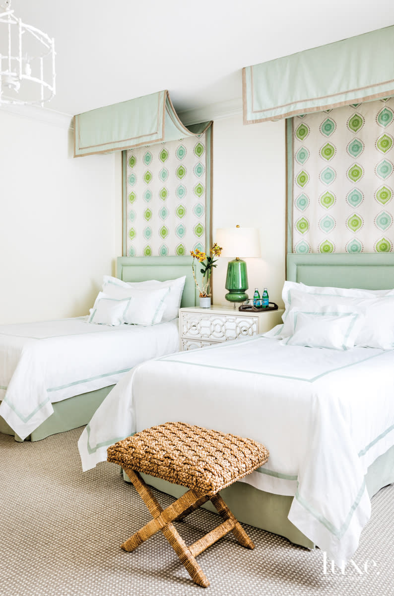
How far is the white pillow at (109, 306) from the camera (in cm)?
411.7
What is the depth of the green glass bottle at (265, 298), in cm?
381.6
